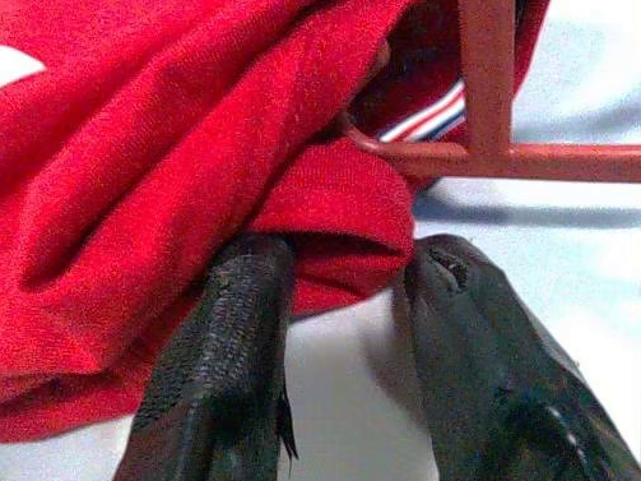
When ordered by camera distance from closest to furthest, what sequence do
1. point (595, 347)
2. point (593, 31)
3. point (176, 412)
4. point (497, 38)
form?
point (176, 412) < point (497, 38) < point (595, 347) < point (593, 31)

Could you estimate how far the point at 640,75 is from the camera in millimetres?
126

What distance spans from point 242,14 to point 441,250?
5.3 cm

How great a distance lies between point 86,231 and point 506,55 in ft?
0.24

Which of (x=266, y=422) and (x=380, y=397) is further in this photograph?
(x=380, y=397)

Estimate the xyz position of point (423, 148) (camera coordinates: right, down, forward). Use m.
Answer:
(0.020, -0.018, 0.102)

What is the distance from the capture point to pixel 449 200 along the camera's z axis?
0.400 ft

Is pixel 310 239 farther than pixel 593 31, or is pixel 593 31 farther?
pixel 593 31

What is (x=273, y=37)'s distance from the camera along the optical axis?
89 millimetres

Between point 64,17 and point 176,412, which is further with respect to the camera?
point 64,17

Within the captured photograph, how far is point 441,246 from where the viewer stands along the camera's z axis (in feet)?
0.30

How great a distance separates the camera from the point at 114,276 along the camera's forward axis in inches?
3.14

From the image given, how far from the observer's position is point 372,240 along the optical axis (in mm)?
97

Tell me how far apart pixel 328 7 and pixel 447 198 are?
53mm

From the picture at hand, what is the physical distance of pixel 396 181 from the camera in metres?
0.10

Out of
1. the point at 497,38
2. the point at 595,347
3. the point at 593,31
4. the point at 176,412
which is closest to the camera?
the point at 176,412

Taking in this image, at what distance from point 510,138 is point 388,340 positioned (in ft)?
0.16

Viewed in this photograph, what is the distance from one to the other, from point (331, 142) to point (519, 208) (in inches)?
1.86

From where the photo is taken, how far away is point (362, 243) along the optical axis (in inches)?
4.08

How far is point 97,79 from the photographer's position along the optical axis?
0.09 meters

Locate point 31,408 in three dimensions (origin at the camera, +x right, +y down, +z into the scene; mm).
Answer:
(-68, 39, 121)

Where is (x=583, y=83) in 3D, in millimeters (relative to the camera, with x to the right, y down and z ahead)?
(67, -40, 130)
